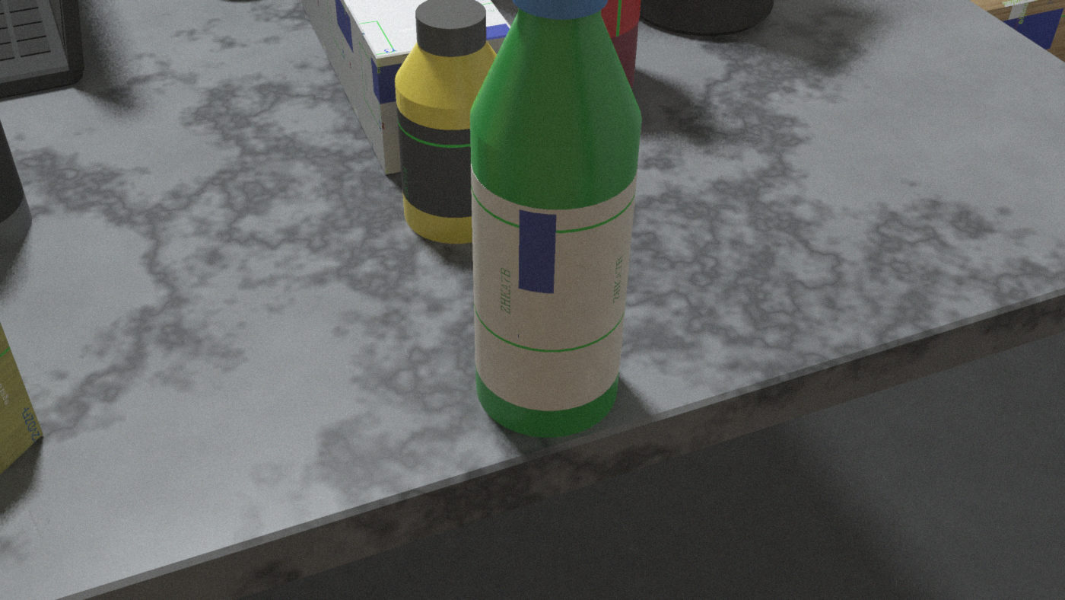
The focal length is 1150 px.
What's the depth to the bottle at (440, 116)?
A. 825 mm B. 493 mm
B. 493 mm

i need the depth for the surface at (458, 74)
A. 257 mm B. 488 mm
B. 488 mm

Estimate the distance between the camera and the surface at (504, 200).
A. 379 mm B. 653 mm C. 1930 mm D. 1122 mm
A. 379 mm

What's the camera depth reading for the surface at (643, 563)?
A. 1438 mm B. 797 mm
A. 1438 mm

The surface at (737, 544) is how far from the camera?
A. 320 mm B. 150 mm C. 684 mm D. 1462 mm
D. 1462 mm

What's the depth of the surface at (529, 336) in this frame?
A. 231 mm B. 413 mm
B. 413 mm

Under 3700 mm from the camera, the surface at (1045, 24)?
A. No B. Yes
B. Yes

